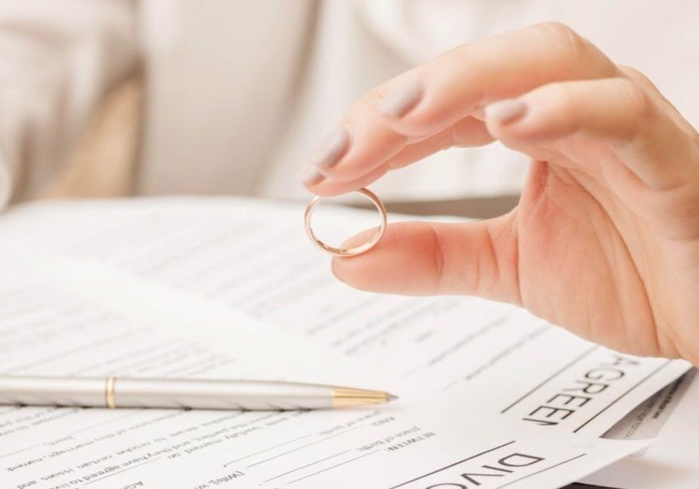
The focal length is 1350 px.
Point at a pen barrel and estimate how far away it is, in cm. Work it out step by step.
Location: (221, 394)
Opposite edges: (114, 392), (331, 397)
Span in the image = √((331 - 114)² + (397 - 392)²) = 217 px
Physical span ≈ 5.1 cm
Depth = focal length × physical span / span in the image = 1350 × 5.1 / 217 = 31.7 cm
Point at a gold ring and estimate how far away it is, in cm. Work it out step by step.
Location: (347, 250)
Opposite edges: (306, 233), (386, 222)
Span in the image = √((386 - 306)² + (233 - 222)²) = 81 px
Physical span ≈ 2.0 cm
Depth = focal length × physical span / span in the image = 1350 × 2.0 / 81 = 33.3 cm
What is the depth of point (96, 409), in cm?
32.4
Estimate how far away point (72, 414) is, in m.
0.32
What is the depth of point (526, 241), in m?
0.34
